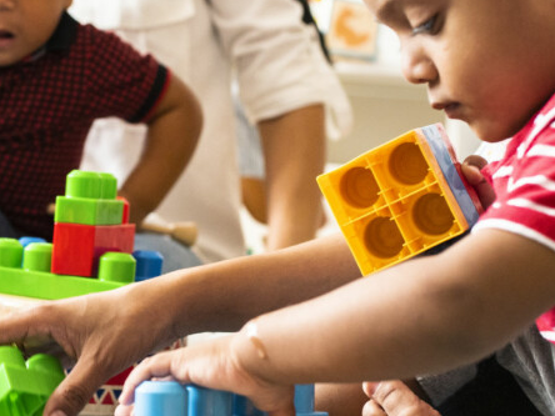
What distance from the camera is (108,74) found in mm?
1709

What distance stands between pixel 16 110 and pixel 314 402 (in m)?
0.80

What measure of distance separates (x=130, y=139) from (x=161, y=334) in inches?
44.4

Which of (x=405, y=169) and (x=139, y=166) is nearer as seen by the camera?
(x=405, y=169)

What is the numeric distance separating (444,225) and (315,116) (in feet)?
3.83

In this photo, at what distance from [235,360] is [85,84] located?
3.32ft

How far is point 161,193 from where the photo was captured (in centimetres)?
174

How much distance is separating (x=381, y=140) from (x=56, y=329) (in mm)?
2863

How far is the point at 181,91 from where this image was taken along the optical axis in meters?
1.78

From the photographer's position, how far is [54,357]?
87cm

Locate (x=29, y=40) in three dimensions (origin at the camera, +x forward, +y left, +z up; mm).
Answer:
(1626, 344, 233)

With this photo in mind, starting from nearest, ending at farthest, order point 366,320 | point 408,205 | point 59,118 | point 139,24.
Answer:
point 366,320, point 408,205, point 59,118, point 139,24

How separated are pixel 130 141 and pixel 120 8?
9.1 inches

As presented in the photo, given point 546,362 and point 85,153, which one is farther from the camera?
point 85,153

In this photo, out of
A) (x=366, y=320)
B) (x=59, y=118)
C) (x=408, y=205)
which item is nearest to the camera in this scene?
(x=366, y=320)

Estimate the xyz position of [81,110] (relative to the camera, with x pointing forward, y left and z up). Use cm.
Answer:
(171, 28, 14)

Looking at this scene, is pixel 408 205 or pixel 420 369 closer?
pixel 420 369

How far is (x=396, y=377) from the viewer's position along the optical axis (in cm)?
70

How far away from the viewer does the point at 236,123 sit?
7.49 feet

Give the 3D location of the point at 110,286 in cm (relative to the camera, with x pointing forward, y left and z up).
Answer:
(113, 16, -8)

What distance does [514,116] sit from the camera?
82cm

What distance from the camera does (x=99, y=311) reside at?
878 mm

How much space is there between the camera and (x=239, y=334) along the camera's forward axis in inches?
30.0
